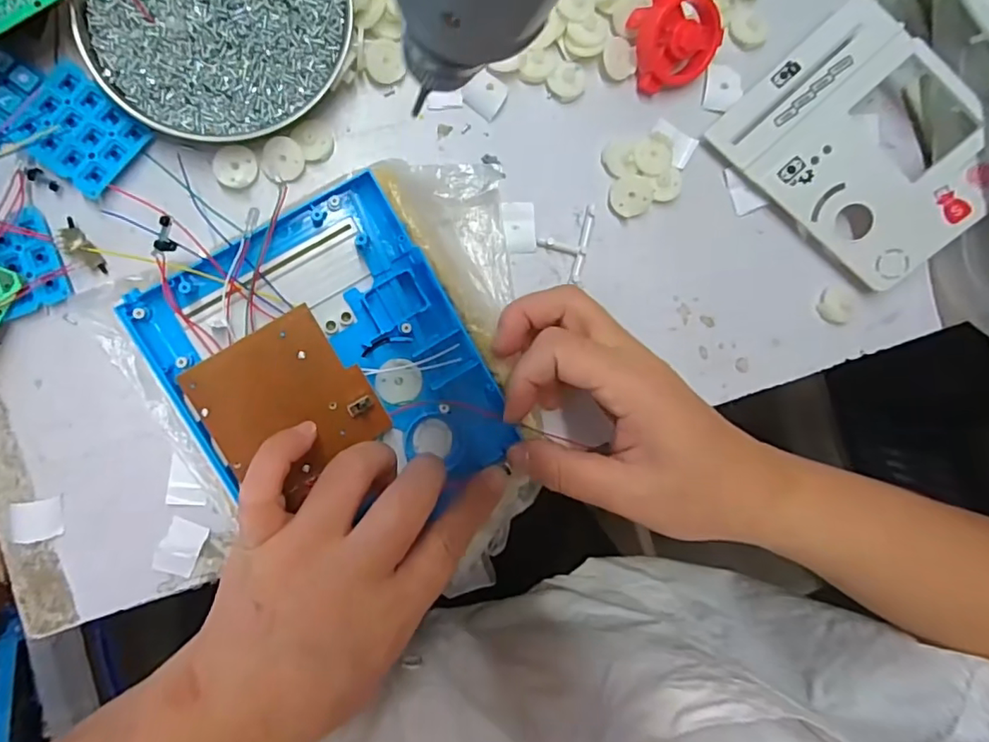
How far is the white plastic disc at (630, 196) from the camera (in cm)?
32.9
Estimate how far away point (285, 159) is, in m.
0.305
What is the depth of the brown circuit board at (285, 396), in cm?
26.7
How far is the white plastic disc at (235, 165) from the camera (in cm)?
30.7
